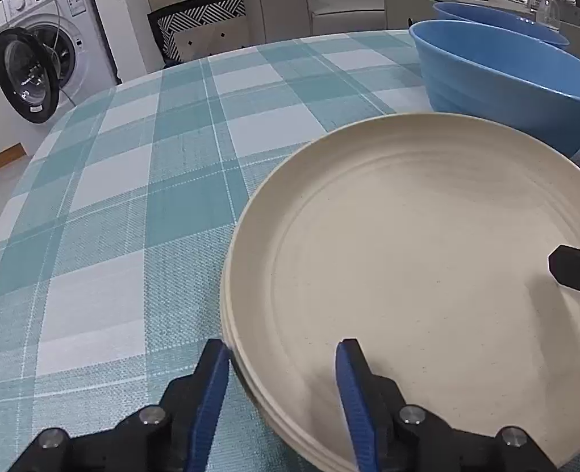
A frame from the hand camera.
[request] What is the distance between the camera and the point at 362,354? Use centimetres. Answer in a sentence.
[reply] The depth is 10.2 centimeters.
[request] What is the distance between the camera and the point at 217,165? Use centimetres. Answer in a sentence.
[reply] The depth is 26.4 centimeters.
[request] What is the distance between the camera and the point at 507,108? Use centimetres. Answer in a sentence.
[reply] The depth is 16.2 centimeters.
